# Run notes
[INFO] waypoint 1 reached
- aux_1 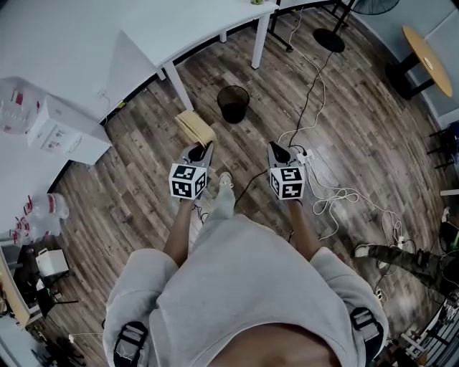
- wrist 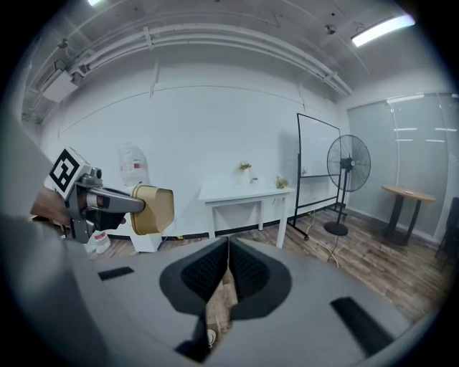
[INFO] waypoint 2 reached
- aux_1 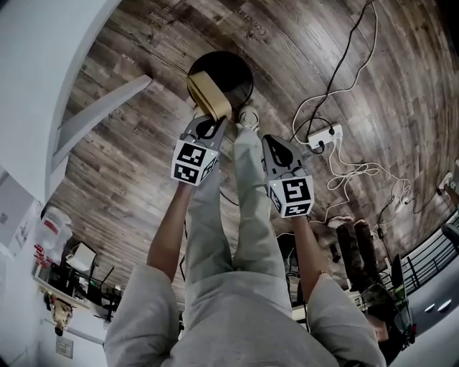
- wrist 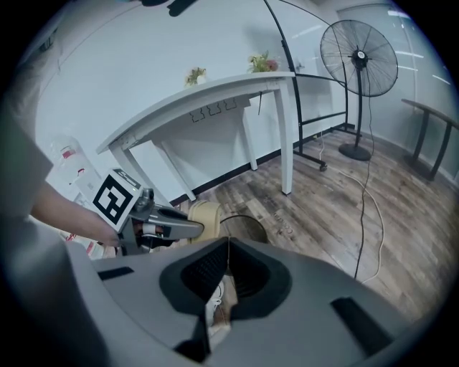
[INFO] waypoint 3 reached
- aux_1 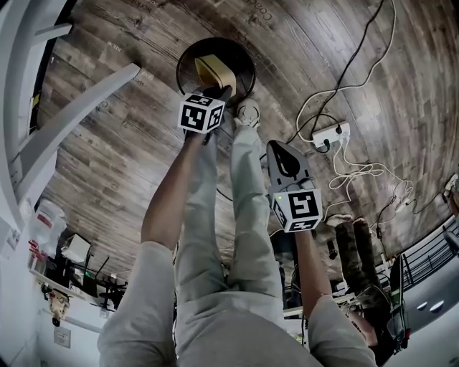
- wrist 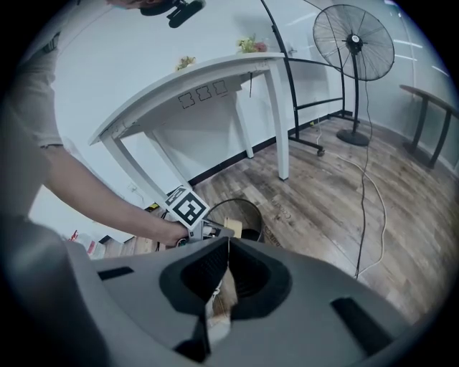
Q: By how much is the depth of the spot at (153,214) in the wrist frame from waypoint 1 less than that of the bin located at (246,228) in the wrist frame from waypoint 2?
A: 39.8 centimeters
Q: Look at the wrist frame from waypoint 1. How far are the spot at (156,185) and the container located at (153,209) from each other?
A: about 132.5 centimeters
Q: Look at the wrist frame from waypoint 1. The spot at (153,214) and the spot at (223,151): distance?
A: about 126.8 centimeters
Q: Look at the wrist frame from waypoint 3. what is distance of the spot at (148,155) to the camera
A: about 80.5 centimeters
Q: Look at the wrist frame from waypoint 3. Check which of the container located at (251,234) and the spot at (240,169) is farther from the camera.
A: the spot at (240,169)
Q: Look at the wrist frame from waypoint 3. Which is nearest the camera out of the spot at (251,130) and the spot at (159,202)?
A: the spot at (159,202)
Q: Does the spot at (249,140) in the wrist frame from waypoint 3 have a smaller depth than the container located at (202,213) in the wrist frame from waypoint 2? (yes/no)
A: no
